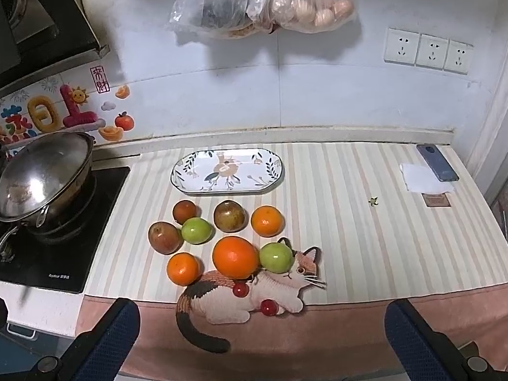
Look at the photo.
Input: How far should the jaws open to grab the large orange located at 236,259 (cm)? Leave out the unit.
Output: 8.7
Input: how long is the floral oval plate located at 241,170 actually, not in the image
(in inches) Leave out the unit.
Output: 11.2
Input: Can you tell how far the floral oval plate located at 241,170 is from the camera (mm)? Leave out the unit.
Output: 743
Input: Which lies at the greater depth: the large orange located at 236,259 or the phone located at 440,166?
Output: phone
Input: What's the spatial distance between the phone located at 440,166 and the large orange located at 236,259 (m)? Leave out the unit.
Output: 0.629
